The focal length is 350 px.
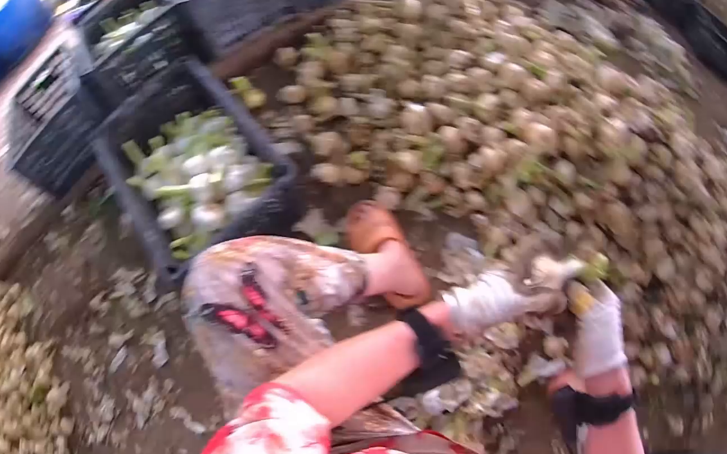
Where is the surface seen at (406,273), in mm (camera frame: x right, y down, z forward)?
(80, 86, 641)

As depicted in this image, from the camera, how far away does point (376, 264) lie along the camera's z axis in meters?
0.57

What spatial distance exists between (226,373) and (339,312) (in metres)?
0.40

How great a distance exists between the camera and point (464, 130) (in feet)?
2.29

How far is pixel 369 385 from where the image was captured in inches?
12.31

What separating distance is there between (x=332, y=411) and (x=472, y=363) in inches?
15.45

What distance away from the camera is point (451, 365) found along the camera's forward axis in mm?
355

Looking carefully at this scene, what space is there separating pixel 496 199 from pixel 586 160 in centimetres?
23.4

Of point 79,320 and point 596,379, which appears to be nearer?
point 596,379

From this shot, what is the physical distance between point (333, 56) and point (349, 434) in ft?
2.90

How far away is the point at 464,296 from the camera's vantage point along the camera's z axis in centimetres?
33.0

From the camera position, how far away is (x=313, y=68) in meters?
0.87

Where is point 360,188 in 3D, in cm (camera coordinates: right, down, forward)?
(-0.6, -9.0, 80.9)

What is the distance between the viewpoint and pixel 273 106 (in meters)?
0.92

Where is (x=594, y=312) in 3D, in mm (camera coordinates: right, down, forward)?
(244, 84, 296)

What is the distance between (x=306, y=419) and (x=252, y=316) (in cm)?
13.2

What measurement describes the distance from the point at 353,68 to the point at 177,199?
56.7cm

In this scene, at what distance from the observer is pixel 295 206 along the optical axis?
804 mm

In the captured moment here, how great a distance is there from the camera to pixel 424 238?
785mm
